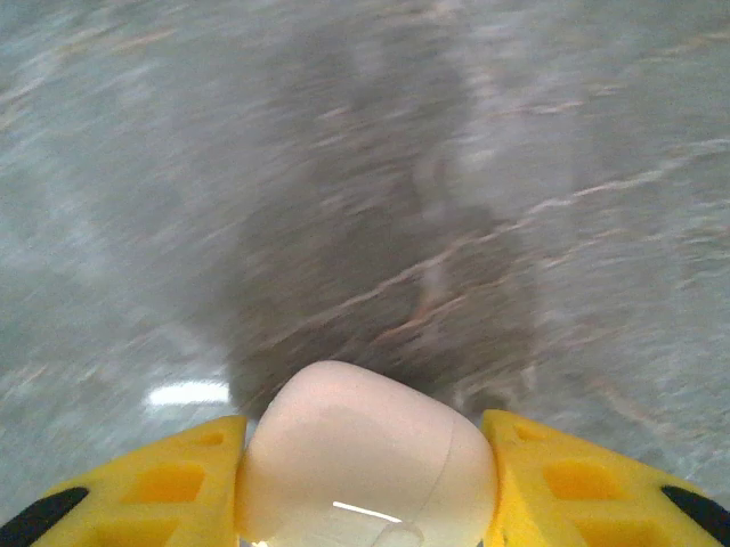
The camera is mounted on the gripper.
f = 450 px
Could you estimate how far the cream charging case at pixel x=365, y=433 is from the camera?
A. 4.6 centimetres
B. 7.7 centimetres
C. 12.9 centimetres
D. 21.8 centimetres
B. 7.7 centimetres
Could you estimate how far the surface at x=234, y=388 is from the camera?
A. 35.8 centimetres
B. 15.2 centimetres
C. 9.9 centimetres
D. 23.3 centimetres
C. 9.9 centimetres
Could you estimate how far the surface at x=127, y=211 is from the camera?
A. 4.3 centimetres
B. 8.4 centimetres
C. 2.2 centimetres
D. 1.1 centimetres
B. 8.4 centimetres
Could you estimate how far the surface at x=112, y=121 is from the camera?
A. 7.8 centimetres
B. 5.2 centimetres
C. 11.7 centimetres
A. 7.8 centimetres
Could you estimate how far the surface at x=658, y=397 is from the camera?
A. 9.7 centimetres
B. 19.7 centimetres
A. 9.7 centimetres
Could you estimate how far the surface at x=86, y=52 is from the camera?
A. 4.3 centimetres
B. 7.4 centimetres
B. 7.4 centimetres
